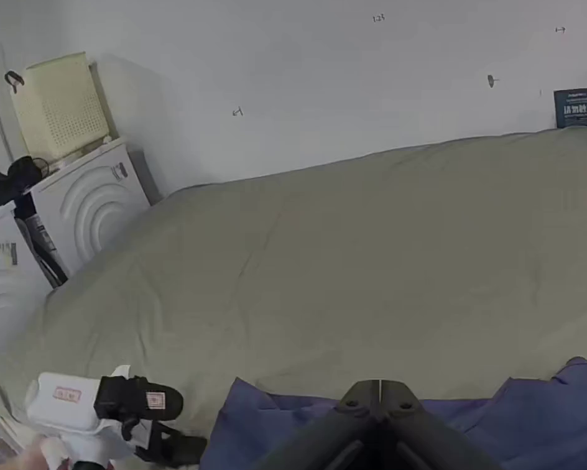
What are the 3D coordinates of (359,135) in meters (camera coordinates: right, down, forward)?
(0.234, -0.366, 1.251)

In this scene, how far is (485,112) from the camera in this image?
3.375 ft

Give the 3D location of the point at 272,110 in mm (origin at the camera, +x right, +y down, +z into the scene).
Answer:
(-99, -483, 1341)

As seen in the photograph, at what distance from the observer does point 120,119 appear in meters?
1.678

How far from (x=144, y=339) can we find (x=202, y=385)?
217 millimetres

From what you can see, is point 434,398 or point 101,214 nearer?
point 434,398

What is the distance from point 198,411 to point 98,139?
158.3 centimetres

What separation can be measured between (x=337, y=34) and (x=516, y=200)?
86.2 centimetres

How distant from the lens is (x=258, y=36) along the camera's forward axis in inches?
47.62

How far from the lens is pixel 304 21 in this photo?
1.119m

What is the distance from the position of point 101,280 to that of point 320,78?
3.238ft

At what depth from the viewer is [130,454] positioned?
0.329 m

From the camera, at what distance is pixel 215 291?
0.691m

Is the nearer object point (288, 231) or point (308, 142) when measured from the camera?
point (288, 231)

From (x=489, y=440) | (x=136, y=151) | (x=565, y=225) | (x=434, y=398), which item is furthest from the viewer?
(x=136, y=151)

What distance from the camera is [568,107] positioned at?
0.888 metres

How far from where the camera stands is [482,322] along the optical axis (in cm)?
38.7

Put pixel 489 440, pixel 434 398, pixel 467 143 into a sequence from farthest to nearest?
pixel 467 143
pixel 434 398
pixel 489 440

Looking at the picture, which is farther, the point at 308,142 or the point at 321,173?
the point at 308,142

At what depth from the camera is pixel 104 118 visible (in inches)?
63.72

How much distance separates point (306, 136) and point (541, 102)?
2.877 feet

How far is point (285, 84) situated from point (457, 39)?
64.5cm

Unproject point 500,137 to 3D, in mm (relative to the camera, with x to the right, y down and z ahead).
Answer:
(649, -321, 962)
